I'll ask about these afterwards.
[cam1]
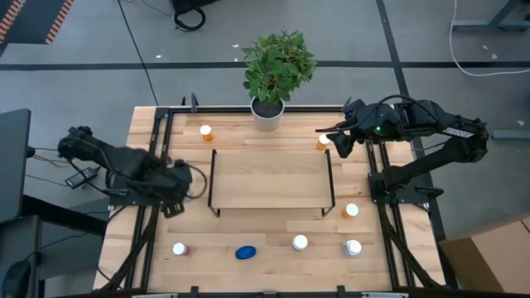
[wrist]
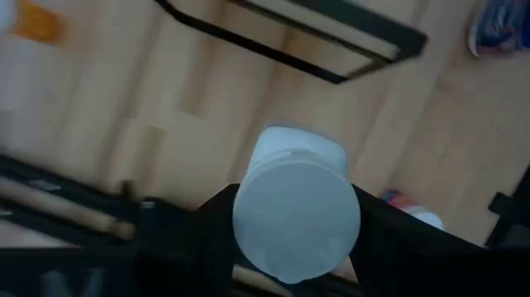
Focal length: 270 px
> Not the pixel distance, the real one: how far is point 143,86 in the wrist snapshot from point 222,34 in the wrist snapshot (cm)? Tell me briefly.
I get 11.3 cm.
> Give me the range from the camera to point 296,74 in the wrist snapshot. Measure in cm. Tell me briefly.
Approximately 31.6 cm.
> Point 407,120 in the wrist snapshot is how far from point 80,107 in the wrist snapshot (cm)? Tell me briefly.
Roughly 39.9 cm.
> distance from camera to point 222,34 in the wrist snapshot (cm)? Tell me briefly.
30.8 cm from the camera.
